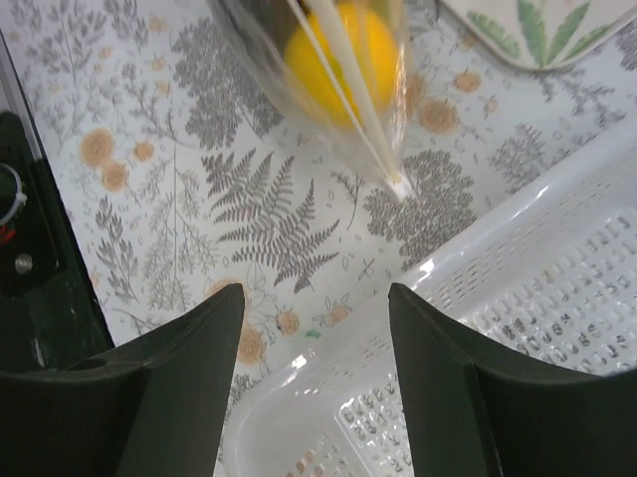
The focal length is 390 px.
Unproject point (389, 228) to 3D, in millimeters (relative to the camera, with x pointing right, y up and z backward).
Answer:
(58, 12, -319)

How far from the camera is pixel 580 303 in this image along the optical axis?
279mm

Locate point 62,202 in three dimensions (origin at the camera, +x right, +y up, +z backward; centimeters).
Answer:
(-26.3, 4.2, -39.7)

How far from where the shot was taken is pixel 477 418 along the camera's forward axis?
0.07 m

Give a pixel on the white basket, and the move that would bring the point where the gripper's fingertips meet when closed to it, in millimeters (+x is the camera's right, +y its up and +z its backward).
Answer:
[528,299], offset (156, -23, -138)

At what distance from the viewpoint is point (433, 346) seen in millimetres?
90

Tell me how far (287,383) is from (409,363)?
4.60 inches

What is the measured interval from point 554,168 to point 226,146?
0.27 meters

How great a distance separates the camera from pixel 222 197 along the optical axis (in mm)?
354

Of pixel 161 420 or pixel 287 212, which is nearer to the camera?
pixel 161 420

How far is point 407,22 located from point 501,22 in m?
0.08

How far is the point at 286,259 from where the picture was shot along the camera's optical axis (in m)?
0.33

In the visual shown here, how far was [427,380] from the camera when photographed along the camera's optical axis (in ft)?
0.31

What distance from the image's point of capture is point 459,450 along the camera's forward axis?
7.4 cm

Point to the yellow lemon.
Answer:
(380,60)

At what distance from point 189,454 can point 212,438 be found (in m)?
0.02

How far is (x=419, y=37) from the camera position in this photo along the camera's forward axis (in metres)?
0.34

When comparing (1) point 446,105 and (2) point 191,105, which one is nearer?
(1) point 446,105

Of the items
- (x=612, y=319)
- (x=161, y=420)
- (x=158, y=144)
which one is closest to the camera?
(x=161, y=420)
